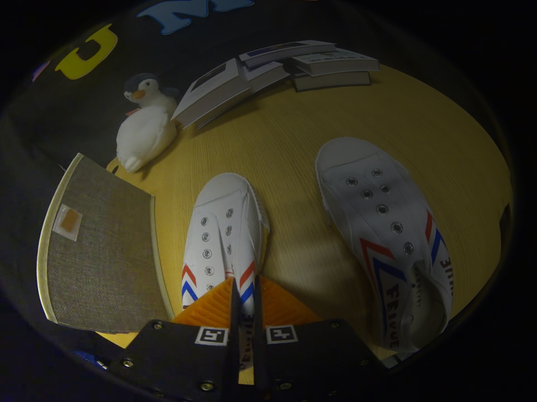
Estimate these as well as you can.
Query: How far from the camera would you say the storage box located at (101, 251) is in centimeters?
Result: The depth is 13.5 centimetres.
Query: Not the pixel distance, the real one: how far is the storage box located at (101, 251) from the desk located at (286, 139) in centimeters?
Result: The distance is about 30.0 centimetres.
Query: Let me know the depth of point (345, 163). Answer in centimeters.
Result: 15.6 centimetres.
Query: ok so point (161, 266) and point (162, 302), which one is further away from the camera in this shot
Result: Point (161, 266) is more distant.
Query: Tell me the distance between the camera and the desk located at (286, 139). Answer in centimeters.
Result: Depth: 25.6 centimetres.
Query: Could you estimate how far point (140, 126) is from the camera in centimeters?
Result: I'd say 29.8 centimetres.
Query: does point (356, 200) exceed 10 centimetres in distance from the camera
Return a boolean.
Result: true
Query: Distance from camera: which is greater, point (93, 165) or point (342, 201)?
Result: I'd go with point (93, 165).
